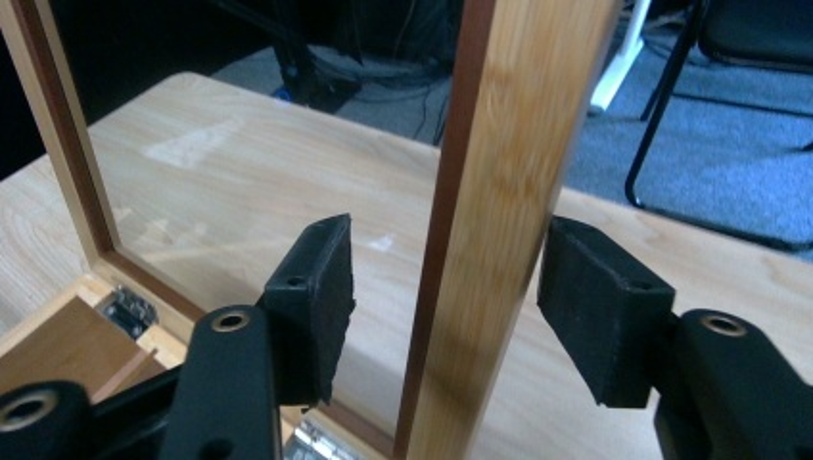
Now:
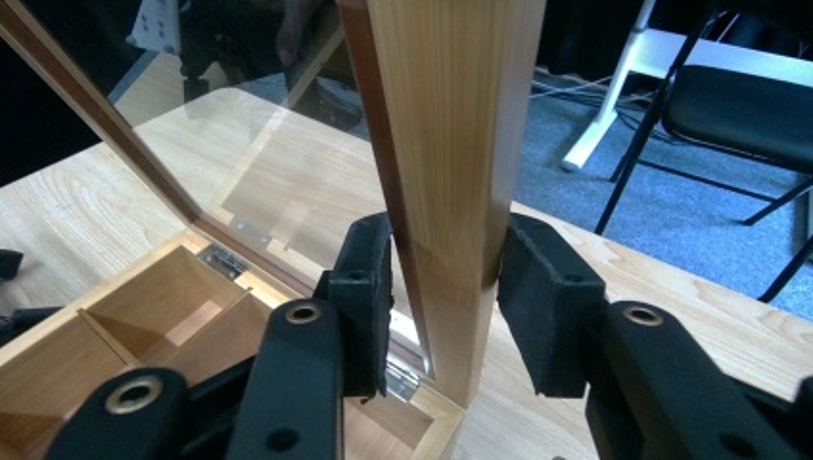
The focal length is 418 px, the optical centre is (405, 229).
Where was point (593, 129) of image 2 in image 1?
[617, 63]
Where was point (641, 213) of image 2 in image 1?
[678, 153]
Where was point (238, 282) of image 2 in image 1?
[141, 343]
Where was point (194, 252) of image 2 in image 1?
[92, 303]
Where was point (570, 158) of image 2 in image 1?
[593, 99]
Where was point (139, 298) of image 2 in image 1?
[30, 369]
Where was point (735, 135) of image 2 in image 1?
[794, 47]
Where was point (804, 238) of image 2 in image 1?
out of view
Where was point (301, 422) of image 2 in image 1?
on the gripper
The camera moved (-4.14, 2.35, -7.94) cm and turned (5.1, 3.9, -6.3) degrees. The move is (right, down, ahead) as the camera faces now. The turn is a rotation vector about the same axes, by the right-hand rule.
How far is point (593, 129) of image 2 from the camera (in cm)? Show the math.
In image 1: (617, 63)
Lens distortion: small
Corrected for the turn = (617, 63) rotated by (-5.1, -3.9, 6.3) degrees = (591, 130)
Shift in x = 591 - 593 = -2 px, too small to triangulate
Depth ~ 159.2 cm
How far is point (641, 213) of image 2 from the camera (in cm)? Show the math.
In image 1: (678, 153)
Lens distortion: small
Corrected for the turn = (678, 153) rotated by (-5.1, -3.9, 6.3) degrees = (641, 220)
Shift in y = 220 - 213 = 7 px, too small to triangulate
Depth ~ 132.0 cm
